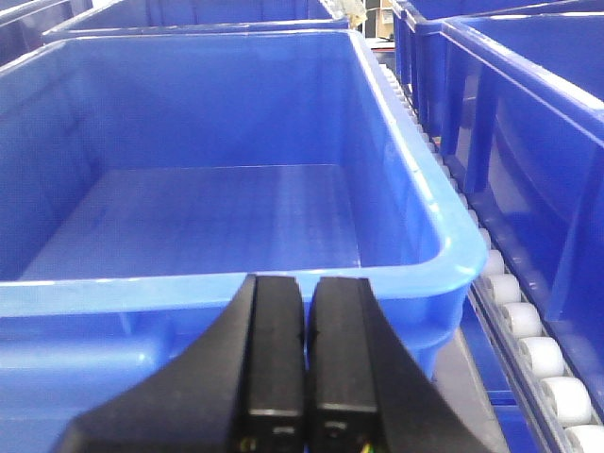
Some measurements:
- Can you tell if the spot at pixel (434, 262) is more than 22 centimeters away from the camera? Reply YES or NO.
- NO
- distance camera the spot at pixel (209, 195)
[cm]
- 52.1 centimeters
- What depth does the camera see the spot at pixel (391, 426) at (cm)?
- 6.9 centimeters
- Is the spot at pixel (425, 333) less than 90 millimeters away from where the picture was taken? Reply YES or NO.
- NO
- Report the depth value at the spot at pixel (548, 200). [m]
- 0.343 meters
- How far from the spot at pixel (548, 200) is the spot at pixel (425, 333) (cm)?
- 23.6 centimeters
